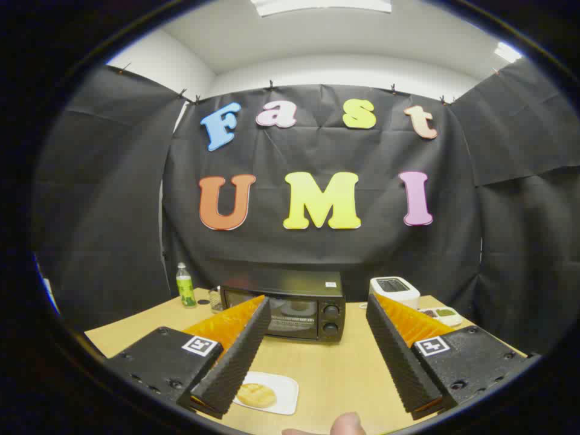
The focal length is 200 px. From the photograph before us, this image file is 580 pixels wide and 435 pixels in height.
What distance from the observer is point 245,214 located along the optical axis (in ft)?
3.03

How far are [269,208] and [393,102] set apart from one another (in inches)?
41.45

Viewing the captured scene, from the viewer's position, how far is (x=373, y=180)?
2.870 feet

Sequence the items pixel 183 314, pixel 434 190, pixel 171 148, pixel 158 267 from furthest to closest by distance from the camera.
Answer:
pixel 171 148 → pixel 158 267 → pixel 434 190 → pixel 183 314

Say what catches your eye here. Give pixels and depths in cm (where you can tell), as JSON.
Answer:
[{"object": "white rectangular plate", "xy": [283, 393]}, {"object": "person", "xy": [347, 424]}, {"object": "table", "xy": [328, 368], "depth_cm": 32.5}]

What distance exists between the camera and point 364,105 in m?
0.92

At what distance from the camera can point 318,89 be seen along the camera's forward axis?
97.1 cm

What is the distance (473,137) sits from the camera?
68.3 centimetres

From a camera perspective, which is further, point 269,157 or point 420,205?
point 269,157

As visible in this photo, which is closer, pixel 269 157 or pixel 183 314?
pixel 183 314

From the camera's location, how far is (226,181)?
0.97m

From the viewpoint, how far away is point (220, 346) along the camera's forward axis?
6.9cm

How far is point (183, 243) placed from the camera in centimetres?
93.7

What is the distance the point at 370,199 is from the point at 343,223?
18.2cm

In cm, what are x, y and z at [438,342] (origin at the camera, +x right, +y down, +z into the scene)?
(6.3, 6.4, 5.1)

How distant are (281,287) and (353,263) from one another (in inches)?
17.56

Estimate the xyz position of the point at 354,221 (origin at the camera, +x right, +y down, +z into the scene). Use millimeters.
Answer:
(287, 19, 855)

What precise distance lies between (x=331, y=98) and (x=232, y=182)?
0.79m
